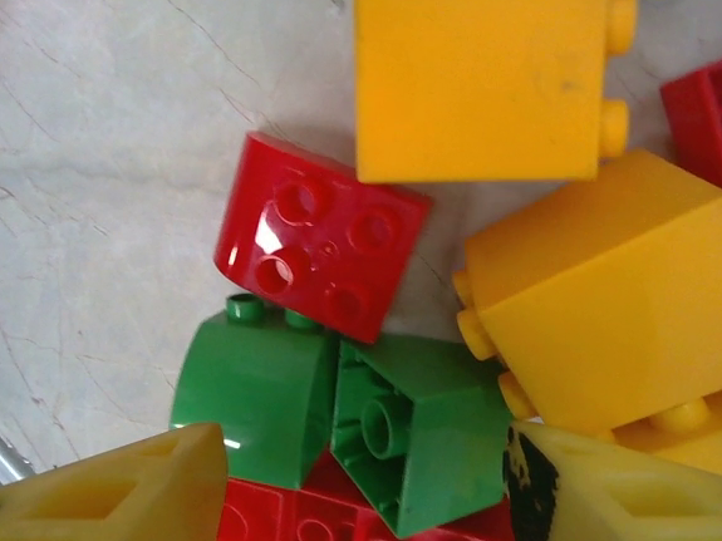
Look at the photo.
How much distance lies between the red brick at x=319, y=235 and the surface at x=280, y=4, point to point in metres? Number only. Answer: 0.056
checking depth order, the surface at x=663, y=232 or the red brick at x=319, y=235 nearer the camera? Answer: surface at x=663, y=232
Straight-line distance, the red plate at x=325, y=532 to the surface at x=570, y=227 in metres? Number only. Answer: 0.090
Between the red plate at x=325, y=532 and the surface at x=602, y=13, what's closest to the camera? Answer: surface at x=602, y=13
In this image, is the surface at x=534, y=44 over 0.037 meters away from the camera? Write 1 for yes and 0 for no. Answer: 1
